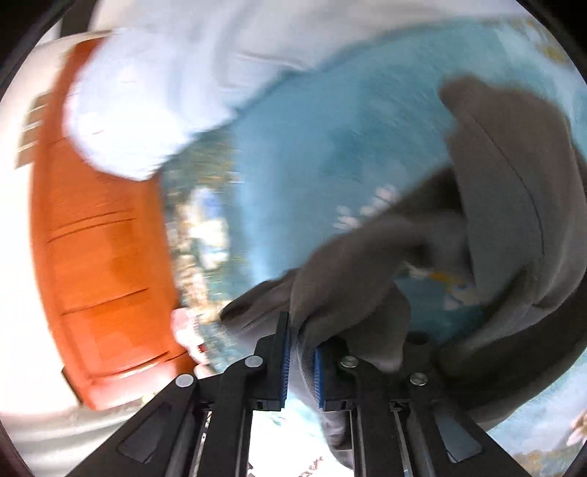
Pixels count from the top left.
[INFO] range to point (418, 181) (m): 0.167
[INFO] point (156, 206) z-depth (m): 0.644
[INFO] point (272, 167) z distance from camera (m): 0.276
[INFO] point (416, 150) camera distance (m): 0.160
